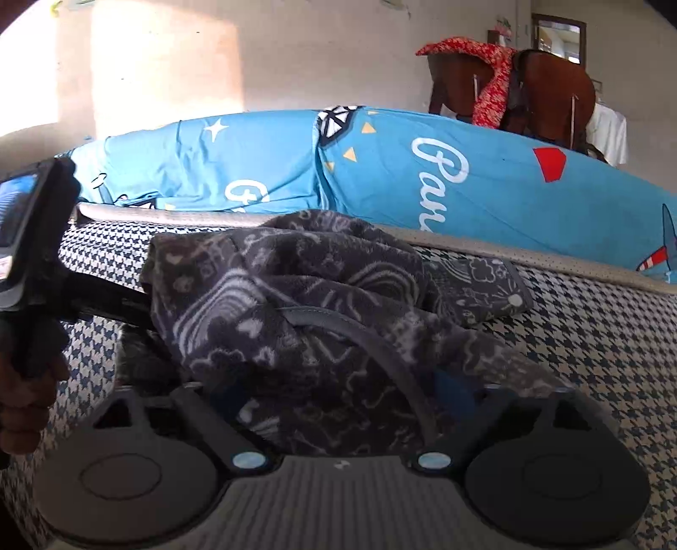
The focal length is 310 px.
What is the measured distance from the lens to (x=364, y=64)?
1076mm

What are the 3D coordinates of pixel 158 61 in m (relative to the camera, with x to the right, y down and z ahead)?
(-0.562, -0.719, 0.639)

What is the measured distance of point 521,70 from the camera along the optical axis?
775 millimetres

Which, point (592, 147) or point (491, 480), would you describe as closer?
point (491, 480)

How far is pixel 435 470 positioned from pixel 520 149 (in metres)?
0.458

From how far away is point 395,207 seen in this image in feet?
1.410

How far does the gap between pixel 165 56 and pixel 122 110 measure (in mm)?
217

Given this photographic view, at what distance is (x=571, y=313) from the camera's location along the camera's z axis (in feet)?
0.984

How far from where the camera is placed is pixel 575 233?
1.225 ft

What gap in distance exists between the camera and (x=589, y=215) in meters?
0.358

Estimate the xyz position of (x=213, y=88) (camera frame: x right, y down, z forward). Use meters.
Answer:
(-0.423, -0.683, 0.806)

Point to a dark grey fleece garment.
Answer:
(322, 305)

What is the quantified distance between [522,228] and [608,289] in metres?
0.169

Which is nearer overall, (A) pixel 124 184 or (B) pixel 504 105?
(A) pixel 124 184

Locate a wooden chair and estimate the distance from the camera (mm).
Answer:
(546, 97), 761 mm

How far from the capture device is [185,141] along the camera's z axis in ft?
1.496

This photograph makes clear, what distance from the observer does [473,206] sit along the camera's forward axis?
40.4cm

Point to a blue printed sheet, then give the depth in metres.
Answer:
(423, 169), 0.402 metres

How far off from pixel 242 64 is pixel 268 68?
9.9 centimetres
